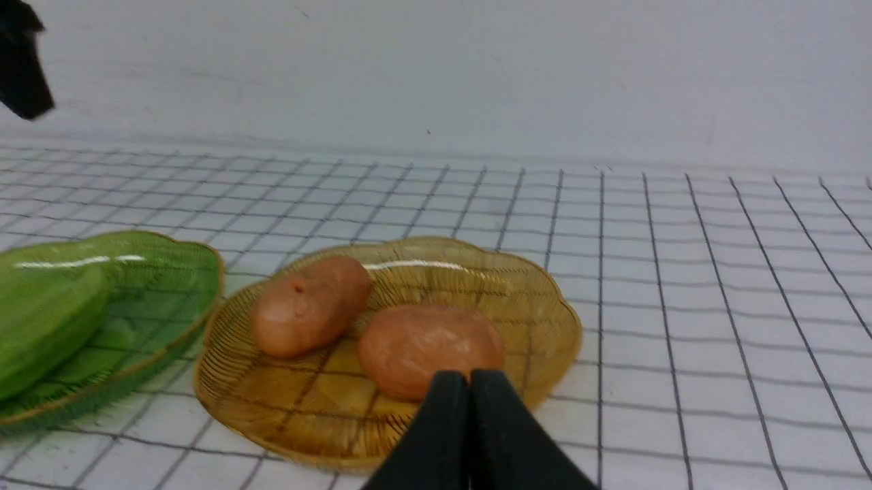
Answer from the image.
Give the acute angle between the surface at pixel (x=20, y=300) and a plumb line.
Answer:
82 deg
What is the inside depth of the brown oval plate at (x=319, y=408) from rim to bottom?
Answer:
3.7 cm
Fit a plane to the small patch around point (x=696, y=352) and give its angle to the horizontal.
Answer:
0 deg
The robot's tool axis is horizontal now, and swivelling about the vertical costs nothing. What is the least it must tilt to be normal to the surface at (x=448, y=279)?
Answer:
28 deg
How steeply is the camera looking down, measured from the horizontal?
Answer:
28 deg
